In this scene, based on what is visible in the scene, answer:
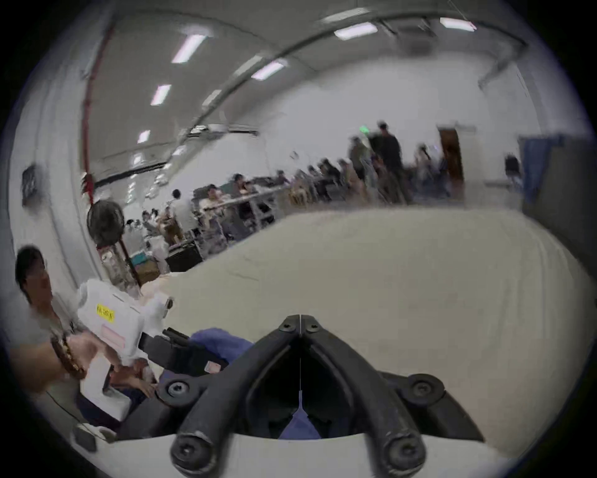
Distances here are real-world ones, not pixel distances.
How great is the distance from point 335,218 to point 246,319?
3.101 feet

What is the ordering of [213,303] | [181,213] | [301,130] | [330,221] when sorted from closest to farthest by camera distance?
[213,303] < [330,221] < [181,213] < [301,130]

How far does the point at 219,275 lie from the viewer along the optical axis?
0.752 m

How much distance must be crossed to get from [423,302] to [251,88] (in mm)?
8716

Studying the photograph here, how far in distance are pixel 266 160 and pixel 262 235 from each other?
860.9cm

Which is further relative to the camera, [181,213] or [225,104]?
[225,104]

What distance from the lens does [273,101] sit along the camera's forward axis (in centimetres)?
692.6

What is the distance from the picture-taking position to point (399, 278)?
0.468m

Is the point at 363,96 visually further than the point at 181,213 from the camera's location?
Yes

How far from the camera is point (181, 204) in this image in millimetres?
2776

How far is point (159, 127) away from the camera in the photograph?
4.864m

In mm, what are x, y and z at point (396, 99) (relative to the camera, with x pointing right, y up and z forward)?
(3604, 5124, 4475)

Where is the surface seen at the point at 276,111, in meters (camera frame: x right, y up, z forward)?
(-1.076, 6.184, 7.132)

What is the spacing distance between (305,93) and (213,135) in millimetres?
4373

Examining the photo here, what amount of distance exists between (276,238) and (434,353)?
98.6 centimetres

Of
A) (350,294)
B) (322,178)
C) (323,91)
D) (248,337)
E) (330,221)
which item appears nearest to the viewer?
(248,337)

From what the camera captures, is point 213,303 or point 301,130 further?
point 301,130

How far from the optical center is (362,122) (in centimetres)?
558.2

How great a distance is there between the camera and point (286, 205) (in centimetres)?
583.2

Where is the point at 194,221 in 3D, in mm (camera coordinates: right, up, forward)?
(-1982, 337, 2984)

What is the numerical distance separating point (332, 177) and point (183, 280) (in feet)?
15.277

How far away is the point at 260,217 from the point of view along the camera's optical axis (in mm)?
1848

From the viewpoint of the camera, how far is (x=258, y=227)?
1842 millimetres
